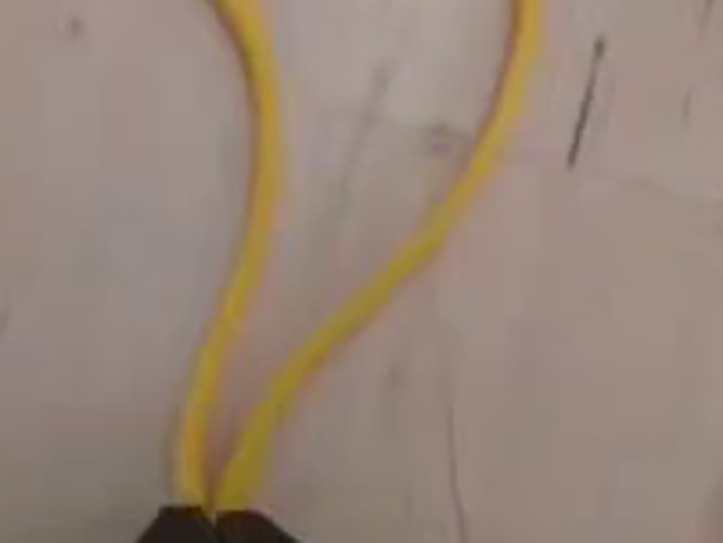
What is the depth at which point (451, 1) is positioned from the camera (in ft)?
0.395

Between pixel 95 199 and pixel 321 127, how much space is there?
23 mm

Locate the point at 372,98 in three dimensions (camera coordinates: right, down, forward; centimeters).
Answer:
(0.0, -1.6, 11.7)

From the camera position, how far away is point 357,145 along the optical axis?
0.379 ft

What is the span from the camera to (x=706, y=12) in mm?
126

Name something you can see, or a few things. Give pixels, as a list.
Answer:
- yellow rubber band [336, 73]

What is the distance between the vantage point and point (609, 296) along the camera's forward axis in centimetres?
11.8

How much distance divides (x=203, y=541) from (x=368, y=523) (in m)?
0.019

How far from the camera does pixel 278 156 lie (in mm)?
114

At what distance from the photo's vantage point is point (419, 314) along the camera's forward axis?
114 millimetres

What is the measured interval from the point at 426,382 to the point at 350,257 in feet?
0.045

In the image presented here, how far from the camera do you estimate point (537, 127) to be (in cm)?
12.0

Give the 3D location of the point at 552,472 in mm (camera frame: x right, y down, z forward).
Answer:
(17, 19, 113)

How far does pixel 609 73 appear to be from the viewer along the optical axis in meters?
0.122
